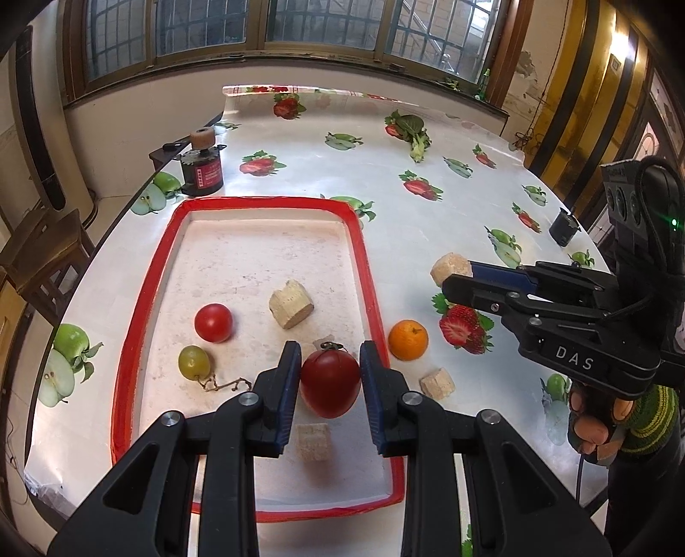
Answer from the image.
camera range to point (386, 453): 7 cm.
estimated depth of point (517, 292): 12 cm.
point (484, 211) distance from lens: 41 cm.
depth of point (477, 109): 105 cm.
